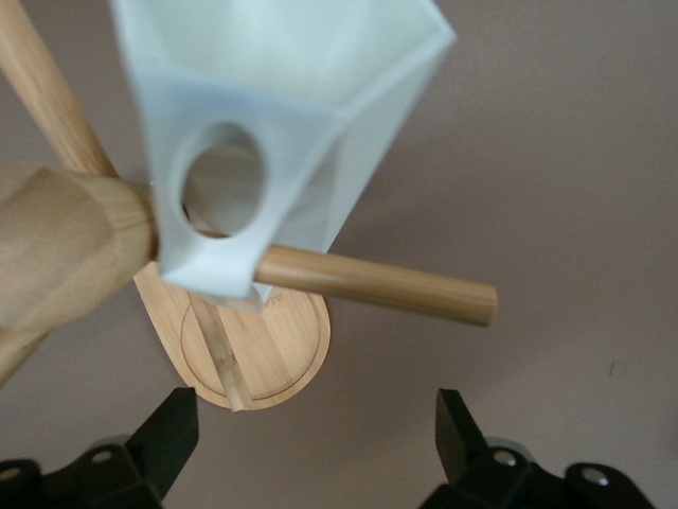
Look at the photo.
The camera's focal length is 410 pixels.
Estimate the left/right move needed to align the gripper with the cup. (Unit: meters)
0.004 m left

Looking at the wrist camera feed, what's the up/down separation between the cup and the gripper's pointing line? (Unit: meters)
0.102 m up

